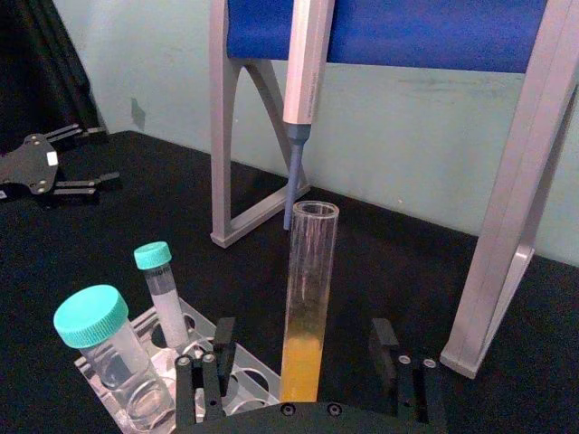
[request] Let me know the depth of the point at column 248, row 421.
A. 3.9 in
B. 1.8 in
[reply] A
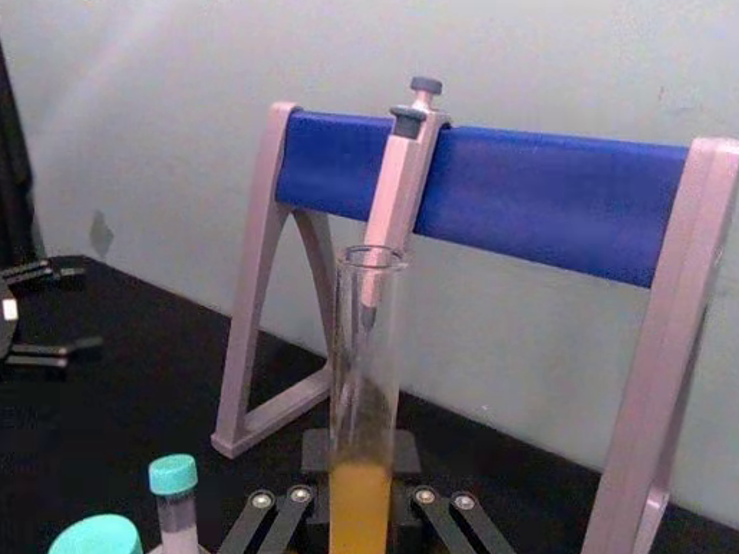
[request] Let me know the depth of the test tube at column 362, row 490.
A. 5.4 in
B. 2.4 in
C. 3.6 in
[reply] A
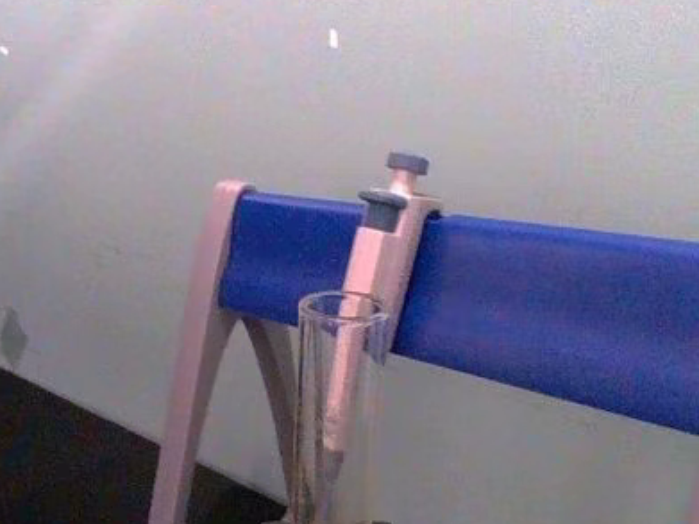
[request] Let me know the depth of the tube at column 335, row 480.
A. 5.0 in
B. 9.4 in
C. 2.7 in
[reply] A
